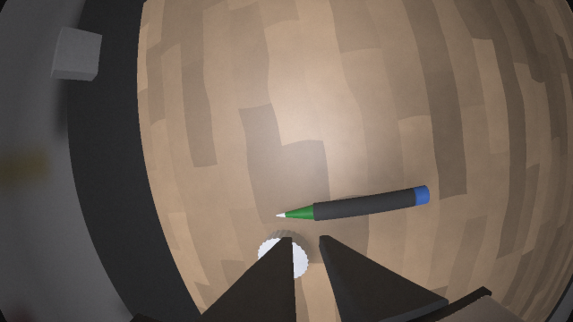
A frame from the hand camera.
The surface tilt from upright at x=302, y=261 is 89°.
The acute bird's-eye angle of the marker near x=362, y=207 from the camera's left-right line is 11°.
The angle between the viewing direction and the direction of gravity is 17°.
